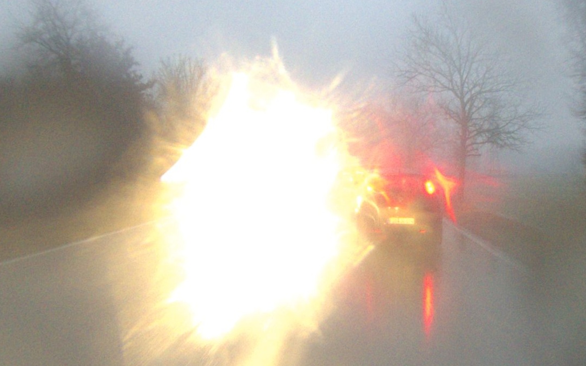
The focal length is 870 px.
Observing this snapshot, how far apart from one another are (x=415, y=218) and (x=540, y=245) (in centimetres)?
264

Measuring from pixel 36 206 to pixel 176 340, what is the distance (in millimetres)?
20789

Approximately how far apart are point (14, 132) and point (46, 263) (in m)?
12.4

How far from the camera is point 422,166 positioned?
51.7 feet

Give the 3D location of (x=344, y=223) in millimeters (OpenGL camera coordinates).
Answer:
(933, -703, -15846)

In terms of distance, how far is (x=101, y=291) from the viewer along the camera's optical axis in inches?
407

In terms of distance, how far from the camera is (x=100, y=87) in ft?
133

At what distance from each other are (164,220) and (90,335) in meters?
15.8

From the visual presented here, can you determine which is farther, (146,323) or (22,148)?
(22,148)

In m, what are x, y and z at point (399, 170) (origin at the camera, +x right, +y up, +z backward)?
(1.97, 0.23, -16.06)

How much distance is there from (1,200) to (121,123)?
14.7m

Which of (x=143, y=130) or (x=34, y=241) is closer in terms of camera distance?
(x=34, y=241)

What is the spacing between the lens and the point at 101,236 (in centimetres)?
1840

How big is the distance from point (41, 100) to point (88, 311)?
24.5 metres

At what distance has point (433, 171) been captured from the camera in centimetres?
1578

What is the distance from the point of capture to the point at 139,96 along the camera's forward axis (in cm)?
4042

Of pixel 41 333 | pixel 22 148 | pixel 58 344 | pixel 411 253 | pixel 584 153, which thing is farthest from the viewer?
pixel 22 148

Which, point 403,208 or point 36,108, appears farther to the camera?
point 36,108

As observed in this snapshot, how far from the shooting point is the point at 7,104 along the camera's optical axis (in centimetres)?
2454

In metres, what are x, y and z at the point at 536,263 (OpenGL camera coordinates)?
(3.99, -1.26, -13.98)

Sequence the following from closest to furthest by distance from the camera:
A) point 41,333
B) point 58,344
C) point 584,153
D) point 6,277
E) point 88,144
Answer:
point 58,344, point 41,333, point 6,277, point 584,153, point 88,144

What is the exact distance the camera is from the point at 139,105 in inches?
1607

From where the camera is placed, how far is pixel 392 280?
51.8 feet
